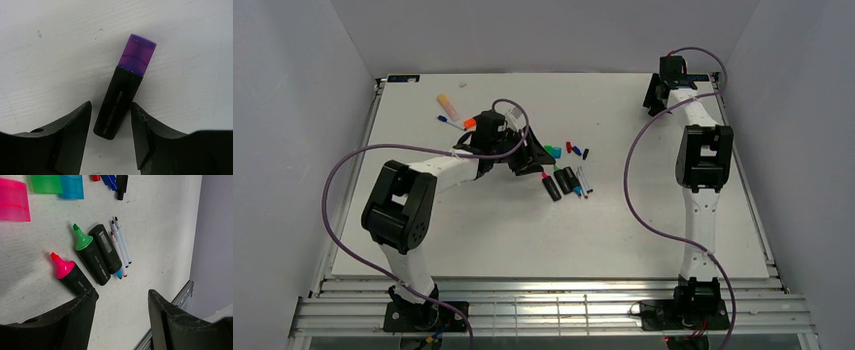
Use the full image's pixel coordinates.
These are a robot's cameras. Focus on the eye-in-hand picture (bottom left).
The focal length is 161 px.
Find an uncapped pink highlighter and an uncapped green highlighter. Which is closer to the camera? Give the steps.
Uncapped pink highlighter: pixel (68, 274), depth ≈ 17.9 cm
Uncapped green highlighter: pixel (89, 258), depth ≈ 20.0 cm
Compare the depths: 17.9 < 20.0
Answer: uncapped pink highlighter
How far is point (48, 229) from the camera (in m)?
0.17
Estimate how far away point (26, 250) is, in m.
0.15
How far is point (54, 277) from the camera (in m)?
0.18
